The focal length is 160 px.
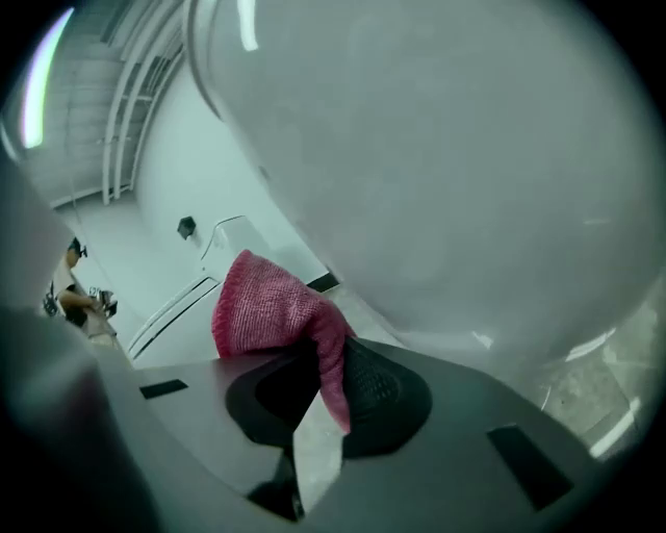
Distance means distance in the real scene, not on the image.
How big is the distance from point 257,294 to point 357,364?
0.07 meters

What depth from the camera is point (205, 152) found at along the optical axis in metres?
0.75

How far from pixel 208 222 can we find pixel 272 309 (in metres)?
1.32

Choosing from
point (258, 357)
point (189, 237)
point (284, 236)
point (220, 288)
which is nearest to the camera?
point (258, 357)

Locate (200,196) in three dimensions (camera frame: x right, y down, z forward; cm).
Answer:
(-98.4, -49.7, 90.2)

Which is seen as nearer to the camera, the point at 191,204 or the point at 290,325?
the point at 290,325

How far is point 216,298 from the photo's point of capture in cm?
45.2

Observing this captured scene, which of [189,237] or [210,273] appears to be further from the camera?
[189,237]

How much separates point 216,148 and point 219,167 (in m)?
0.13

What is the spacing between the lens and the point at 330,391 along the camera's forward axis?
9.3 cm

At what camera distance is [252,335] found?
7.5 cm

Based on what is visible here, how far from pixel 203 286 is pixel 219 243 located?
23.1 centimetres

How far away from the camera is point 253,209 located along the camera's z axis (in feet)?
2.80

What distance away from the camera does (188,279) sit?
1412 mm

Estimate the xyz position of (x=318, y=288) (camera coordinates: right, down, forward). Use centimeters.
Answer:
(-9.4, 15.7, 96.9)

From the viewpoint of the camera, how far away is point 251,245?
635 mm

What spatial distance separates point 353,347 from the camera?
91mm
